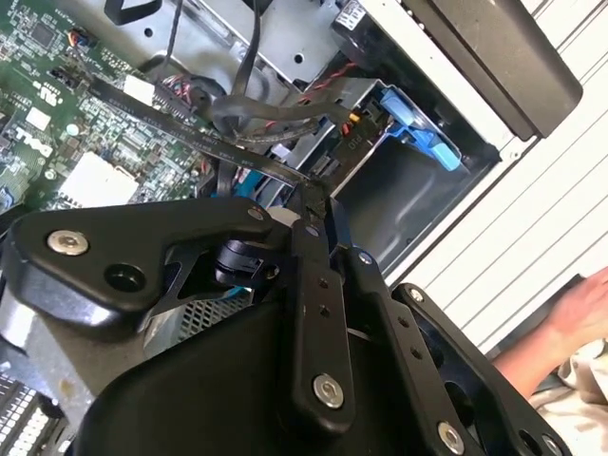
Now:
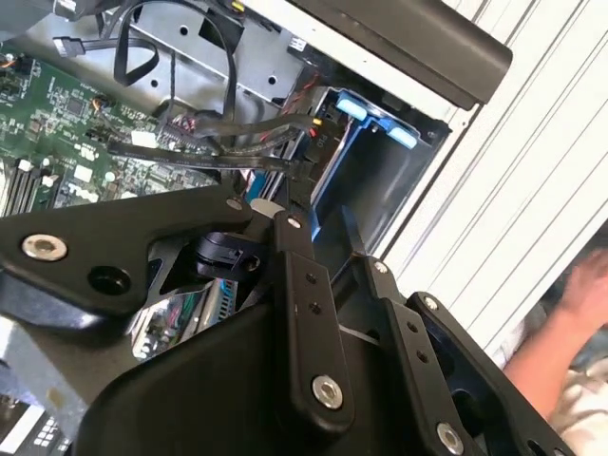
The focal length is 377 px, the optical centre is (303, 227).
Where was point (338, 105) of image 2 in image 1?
[383, 103]
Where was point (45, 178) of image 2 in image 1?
out of view
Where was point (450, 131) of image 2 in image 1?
[500, 160]
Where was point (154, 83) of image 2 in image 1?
[148, 31]
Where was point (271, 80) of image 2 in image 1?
[297, 58]
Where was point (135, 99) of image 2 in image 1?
[120, 45]
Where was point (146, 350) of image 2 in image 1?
hidden
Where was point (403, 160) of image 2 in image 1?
[426, 180]
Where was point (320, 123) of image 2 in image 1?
[357, 119]
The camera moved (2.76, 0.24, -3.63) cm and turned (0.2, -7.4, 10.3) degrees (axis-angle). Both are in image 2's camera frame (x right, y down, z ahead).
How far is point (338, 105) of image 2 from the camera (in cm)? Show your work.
Same point in image 1: (383, 103)
Lens distortion: small
Corrected for the turn = (383, 103) rotated by (-0.2, 7.4, -10.3) degrees = (411, 83)
Disparity in x = 411 - 338 = 73 px
Pixels from centre = 411 - 303 = 108 px
Depth = (focal length * move right - pixels from centre * move ahead) / disparity = (377 * 2.76 - 108 * (-3.63)) / 73 = (1040.52 - (-392.04)) / 73 = 1432.56 / 73 = 19.6 cm
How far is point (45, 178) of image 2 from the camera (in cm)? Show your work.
Same point in image 1: out of view, so can't triangulate
Depth ≈ 31.4 cm
